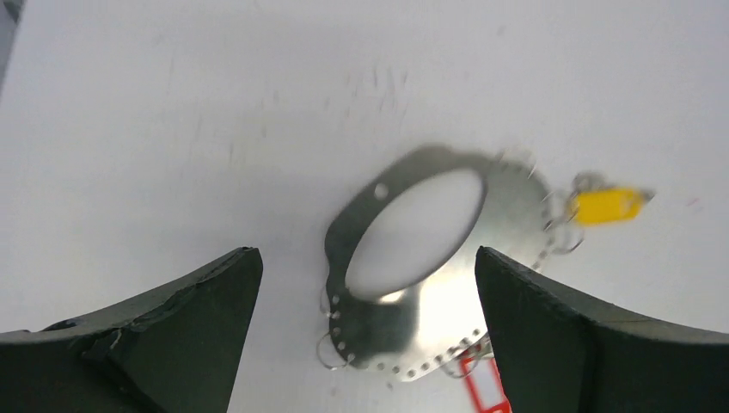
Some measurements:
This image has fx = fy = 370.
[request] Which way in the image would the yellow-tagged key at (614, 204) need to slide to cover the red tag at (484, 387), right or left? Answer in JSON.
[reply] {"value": "left"}
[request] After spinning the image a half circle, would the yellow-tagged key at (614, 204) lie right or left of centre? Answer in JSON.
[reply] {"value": "left"}
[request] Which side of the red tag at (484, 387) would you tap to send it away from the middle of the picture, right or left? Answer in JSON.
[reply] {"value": "left"}
